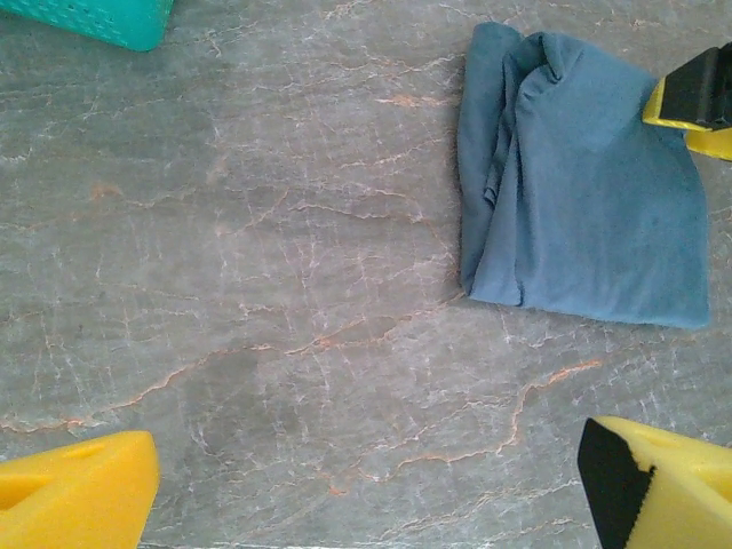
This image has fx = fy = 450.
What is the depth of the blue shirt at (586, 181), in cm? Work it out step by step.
Real size ≈ 20.3 cm
Opposite edges: (575, 313), (598, 49)
Size in the image = √((598 − 575)² + (313 − 49)²) = 265 px
Depth = focal length × real size / size in the image = 450 × 20.3 / 265 = 34.5 cm
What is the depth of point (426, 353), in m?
0.34
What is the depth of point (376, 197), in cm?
35.1
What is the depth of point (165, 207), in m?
0.31
